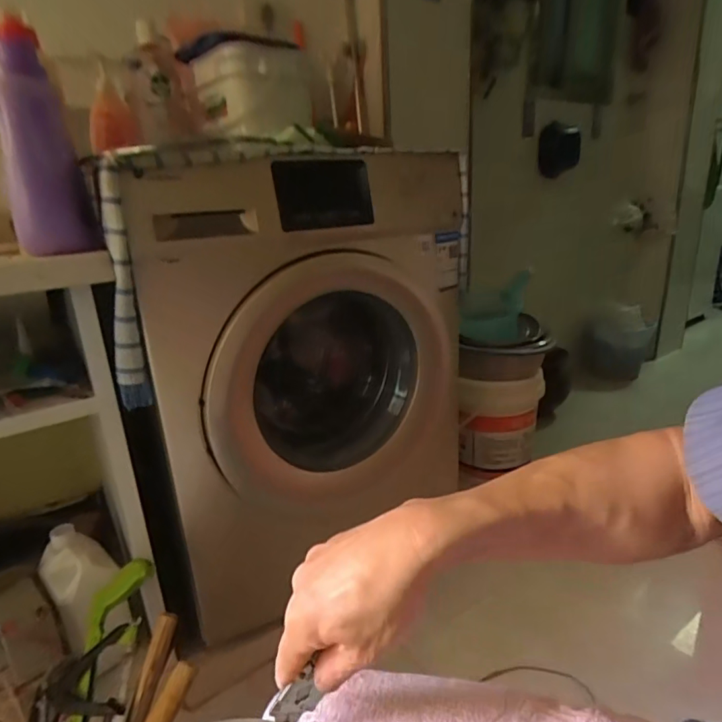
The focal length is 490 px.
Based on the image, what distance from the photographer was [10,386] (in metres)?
0.677

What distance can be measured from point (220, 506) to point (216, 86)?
2.344 ft

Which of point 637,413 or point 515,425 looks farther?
point 637,413

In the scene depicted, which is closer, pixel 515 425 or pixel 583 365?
pixel 515 425

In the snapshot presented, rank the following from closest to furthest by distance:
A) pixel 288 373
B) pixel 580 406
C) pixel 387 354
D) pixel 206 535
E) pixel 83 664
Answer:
pixel 83 664, pixel 206 535, pixel 387 354, pixel 288 373, pixel 580 406

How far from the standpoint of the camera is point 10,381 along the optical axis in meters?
0.685

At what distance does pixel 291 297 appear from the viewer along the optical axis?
763 mm

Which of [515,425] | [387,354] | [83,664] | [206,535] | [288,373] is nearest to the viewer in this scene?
[83,664]

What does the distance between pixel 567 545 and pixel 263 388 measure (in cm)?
94.2

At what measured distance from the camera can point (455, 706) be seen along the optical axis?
0.377 metres

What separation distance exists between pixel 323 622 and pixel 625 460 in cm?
23.8

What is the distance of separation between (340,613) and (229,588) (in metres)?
0.693

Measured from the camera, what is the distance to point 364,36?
1080mm

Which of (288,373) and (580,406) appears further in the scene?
(580,406)

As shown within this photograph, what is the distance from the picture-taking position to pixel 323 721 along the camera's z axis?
36.8 centimetres

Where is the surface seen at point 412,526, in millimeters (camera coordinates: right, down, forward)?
(33, 105, 310)

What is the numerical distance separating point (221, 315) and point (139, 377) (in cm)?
17.3

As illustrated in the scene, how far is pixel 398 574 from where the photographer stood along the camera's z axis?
296mm

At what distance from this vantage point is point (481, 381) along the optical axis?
4.456 feet

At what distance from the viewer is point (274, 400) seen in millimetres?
1243

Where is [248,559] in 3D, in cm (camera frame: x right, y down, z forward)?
(-20.8, 36.7, 90.6)

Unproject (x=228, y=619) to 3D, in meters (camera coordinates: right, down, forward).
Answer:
(-0.245, 0.476, 0.904)

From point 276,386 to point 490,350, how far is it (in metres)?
0.558
